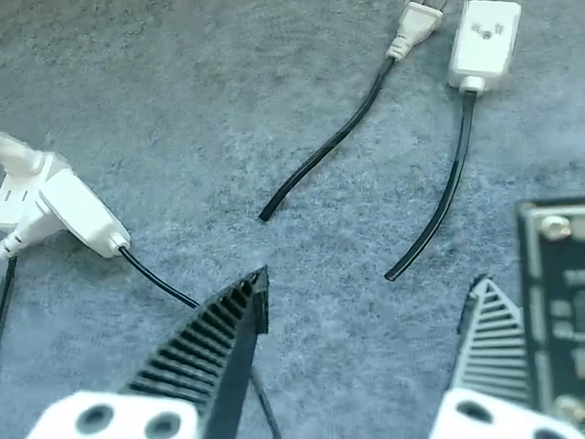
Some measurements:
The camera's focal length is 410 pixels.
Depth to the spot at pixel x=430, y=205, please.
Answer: Around 0.213 m.
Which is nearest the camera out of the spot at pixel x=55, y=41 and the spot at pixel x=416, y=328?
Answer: The spot at pixel x=416, y=328.
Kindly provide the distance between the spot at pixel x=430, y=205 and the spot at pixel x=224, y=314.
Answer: Around 0.142 m.
